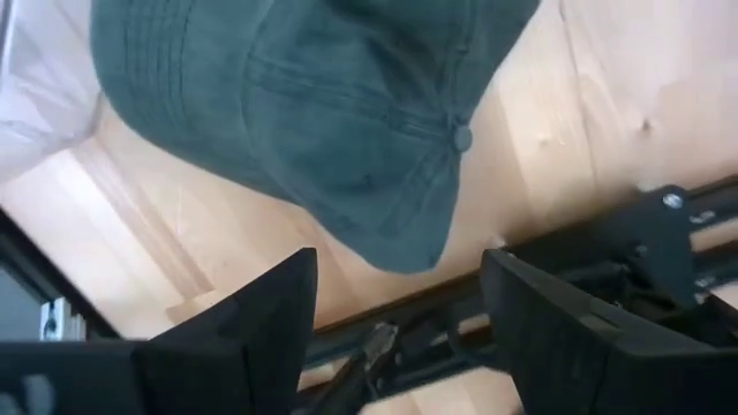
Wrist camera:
Lateral shift needed to align the end effector with the dark green cotton cap at (x=334, y=115) in cm? No need to be exact.
3 to the left

Compute the distance along the gripper's forward axis from the finger tips to the dark green cotton cap at (x=334, y=115). Measure in cm. No need to be exact.
8

In the gripper's own coordinates, how far up or down is the dark green cotton cap at (x=334, y=115) from its approach axis in cm? No need to be exact.
3 up

